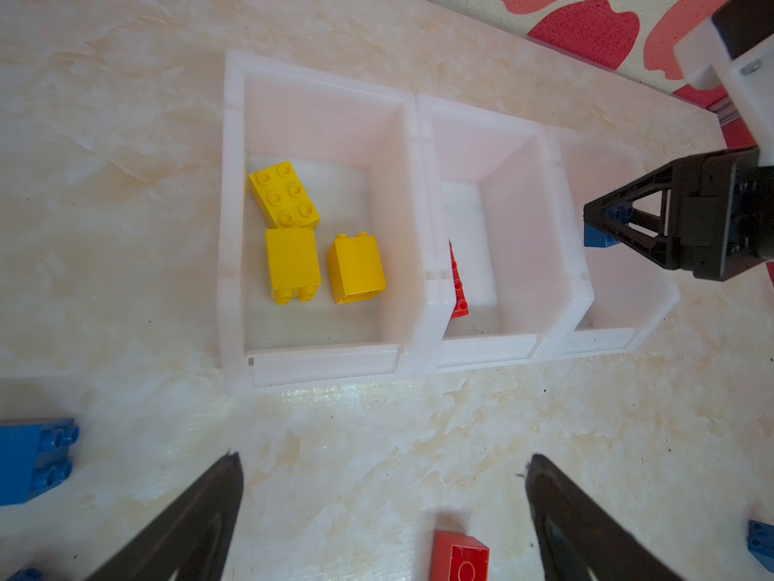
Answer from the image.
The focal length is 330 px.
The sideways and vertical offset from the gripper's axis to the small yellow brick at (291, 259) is 0.058 m to the left and 0.005 m up.
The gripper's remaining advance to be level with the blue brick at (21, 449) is 0.044 m.
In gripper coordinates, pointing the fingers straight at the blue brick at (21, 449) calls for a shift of 0.168 m to the left and 0.044 m down.
